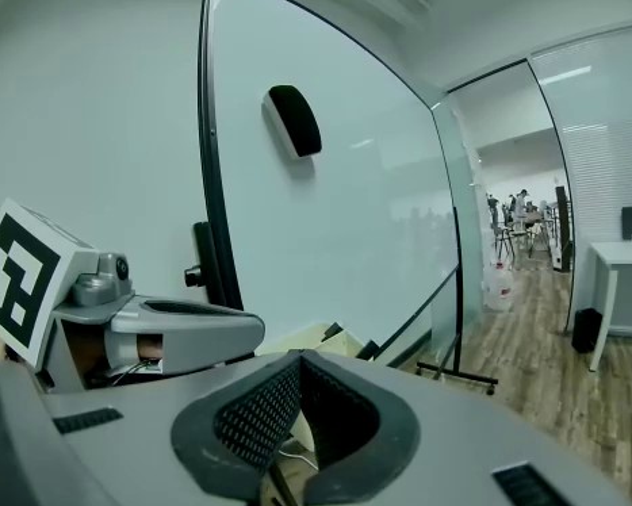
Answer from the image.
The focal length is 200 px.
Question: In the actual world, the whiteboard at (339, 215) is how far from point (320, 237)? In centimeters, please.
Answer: 6.5

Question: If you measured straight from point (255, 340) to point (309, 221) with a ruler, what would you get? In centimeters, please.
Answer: 24.5

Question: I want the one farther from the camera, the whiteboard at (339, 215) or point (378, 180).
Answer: point (378, 180)

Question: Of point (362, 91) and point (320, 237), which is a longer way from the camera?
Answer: point (362, 91)

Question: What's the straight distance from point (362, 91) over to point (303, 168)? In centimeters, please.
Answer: 36.9

